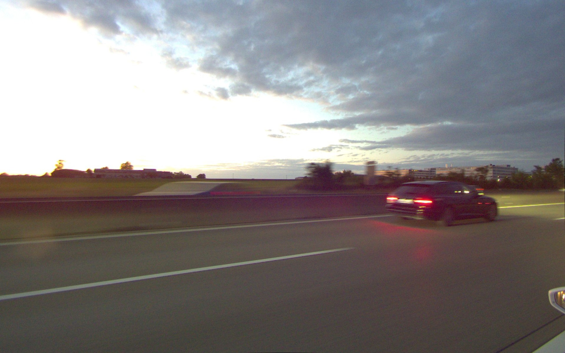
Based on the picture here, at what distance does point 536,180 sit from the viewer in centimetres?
7869

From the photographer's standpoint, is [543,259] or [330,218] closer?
[543,259]

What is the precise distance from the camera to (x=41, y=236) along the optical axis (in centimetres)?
681

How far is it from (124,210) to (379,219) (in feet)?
23.3

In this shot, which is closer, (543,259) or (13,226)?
(543,259)

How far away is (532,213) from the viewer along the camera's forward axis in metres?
13.7

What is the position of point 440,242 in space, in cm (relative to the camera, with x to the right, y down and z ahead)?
(378, 149, 703)

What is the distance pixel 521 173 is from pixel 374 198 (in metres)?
87.8

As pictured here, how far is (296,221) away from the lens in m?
10.1

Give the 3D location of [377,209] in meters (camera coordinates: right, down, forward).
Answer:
(2.74, 0.87, 8.50)

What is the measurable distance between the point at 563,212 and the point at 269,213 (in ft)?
49.7

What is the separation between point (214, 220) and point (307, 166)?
32823 mm

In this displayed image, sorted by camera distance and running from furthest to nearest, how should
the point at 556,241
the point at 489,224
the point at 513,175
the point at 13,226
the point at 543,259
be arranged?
the point at 513,175 → the point at 489,224 → the point at 556,241 → the point at 13,226 → the point at 543,259

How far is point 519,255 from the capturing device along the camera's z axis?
5.93 meters

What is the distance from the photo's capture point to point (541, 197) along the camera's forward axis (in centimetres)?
2186

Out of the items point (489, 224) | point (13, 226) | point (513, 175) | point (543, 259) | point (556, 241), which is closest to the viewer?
point (543, 259)

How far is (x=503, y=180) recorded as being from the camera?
70330 millimetres

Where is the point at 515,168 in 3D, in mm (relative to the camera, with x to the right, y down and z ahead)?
(59825, -2558, 74996)

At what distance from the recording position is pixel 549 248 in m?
6.60

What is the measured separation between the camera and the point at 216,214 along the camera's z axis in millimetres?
9108

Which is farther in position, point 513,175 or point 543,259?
point 513,175

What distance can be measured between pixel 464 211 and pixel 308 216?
5394 millimetres

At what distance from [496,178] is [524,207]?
6141cm
